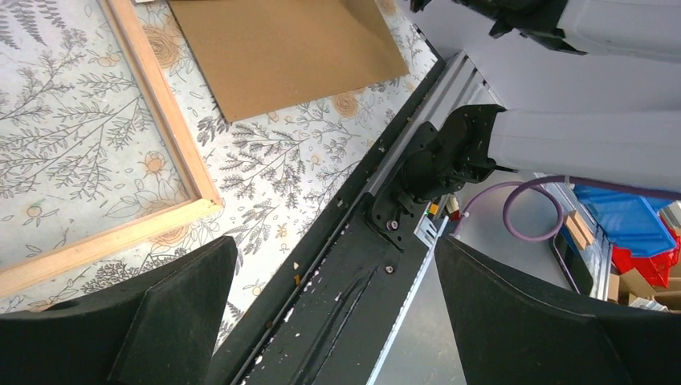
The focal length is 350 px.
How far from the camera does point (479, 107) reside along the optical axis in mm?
364

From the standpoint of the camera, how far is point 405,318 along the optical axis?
0.42 meters

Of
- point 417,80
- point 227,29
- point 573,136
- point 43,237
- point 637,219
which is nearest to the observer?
point 43,237

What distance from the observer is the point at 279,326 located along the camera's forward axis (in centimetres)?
33.4

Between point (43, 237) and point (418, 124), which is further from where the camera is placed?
point (418, 124)

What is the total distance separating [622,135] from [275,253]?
31.4 centimetres

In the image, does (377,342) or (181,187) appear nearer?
(181,187)

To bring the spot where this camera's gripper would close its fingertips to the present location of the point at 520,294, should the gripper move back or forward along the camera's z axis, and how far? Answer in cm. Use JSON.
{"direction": "back", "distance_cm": 6.8}

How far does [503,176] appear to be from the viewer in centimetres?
60.1

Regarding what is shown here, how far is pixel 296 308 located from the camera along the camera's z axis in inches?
13.70

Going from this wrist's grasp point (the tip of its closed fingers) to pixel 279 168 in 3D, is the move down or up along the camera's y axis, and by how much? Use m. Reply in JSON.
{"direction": "up", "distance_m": 0.048}

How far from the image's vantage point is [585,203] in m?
0.77

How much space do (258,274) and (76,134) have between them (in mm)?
194

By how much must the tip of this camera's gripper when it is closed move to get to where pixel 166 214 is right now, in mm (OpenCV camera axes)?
(-144, -3, 137)

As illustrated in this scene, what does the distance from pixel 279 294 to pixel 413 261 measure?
184 mm

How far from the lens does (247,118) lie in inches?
14.46

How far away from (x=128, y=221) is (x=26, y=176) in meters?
0.07

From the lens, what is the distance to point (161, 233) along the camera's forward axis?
0.30 metres

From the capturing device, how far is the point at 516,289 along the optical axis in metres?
0.09

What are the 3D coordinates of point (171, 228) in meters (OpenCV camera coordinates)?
(-0.143, 0.027, 0.287)

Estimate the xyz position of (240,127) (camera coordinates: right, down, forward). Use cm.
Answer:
(-10.6, -7.2, 36.0)

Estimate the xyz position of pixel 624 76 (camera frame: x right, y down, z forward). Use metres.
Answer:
(0.442, -0.188, 0.534)

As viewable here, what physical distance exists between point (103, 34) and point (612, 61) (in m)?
0.68

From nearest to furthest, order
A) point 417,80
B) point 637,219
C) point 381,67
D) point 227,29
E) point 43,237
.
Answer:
point 43,237
point 227,29
point 381,67
point 417,80
point 637,219

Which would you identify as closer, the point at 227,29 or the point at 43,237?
the point at 43,237

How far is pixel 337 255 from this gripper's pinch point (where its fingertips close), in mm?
243

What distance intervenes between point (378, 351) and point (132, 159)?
31.6 centimetres
